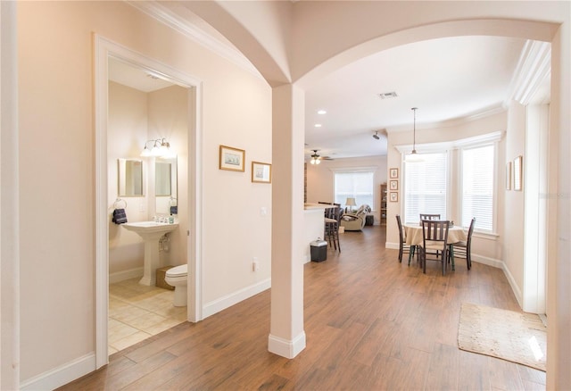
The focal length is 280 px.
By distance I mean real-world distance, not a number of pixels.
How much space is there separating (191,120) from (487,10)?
248 cm

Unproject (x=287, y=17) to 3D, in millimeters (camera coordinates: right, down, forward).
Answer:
(18, -1432, 2287)

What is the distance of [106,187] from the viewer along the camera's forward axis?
7.11 feet

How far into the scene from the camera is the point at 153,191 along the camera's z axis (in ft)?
14.7

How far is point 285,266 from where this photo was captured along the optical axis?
2.29 m

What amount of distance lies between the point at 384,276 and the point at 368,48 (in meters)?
3.54

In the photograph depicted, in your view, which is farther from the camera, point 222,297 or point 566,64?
point 222,297

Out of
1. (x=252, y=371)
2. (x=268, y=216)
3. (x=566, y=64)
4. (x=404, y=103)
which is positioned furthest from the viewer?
(x=404, y=103)

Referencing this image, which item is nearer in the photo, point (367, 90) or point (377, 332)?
point (377, 332)

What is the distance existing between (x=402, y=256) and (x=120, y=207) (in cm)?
526

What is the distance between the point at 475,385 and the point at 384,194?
9.92 meters

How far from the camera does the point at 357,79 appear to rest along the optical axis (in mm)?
3830

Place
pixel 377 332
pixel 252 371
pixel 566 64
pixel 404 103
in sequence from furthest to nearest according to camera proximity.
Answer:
pixel 404 103, pixel 377 332, pixel 252 371, pixel 566 64

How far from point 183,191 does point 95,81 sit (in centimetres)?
218

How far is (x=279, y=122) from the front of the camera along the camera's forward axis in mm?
2303

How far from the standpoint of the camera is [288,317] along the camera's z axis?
89.7 inches

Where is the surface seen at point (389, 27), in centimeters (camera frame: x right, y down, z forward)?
(69, -111, 187)

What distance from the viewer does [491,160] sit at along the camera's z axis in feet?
17.4

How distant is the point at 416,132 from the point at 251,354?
19.3 ft

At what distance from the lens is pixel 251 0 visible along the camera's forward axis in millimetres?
1919

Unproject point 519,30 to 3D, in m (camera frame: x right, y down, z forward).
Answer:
(1.41, -0.99, 1.71)

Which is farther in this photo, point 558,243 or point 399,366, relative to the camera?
point 399,366

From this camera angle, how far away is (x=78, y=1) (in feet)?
6.54
